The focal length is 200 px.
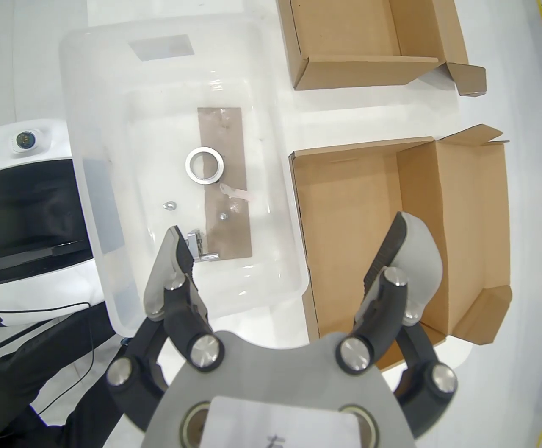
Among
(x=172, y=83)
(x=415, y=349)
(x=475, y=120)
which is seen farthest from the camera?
(x=475, y=120)

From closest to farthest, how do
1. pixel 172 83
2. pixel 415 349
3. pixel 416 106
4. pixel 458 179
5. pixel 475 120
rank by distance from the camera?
pixel 415 349, pixel 172 83, pixel 458 179, pixel 416 106, pixel 475 120

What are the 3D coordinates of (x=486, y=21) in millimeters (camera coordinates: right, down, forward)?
(504, -468, 441)

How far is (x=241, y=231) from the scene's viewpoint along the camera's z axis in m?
0.30

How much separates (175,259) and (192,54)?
24.4 cm

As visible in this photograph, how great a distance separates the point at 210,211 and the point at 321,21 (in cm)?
33.4

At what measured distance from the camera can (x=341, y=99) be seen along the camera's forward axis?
31.9 cm

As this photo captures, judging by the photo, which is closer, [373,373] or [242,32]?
[373,373]

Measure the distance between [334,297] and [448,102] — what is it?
41.2 cm

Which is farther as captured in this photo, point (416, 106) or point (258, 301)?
point (416, 106)

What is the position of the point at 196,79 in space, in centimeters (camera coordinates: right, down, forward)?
(-11.3, -18.1, 26.7)

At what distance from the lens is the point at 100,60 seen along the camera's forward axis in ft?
0.62

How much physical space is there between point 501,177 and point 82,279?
3.628 ft

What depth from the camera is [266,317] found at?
0.32 meters

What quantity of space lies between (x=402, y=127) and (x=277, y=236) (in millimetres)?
281

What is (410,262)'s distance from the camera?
0.275 ft

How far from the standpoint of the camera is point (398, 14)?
1.062 ft

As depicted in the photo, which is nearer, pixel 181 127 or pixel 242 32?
pixel 242 32

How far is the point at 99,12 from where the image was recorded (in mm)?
231

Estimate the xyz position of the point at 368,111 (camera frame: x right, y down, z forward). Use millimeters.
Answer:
(146, -165, 331)

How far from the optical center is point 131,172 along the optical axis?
260mm

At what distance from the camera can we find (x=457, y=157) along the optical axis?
31.6 centimetres

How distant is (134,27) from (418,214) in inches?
16.80
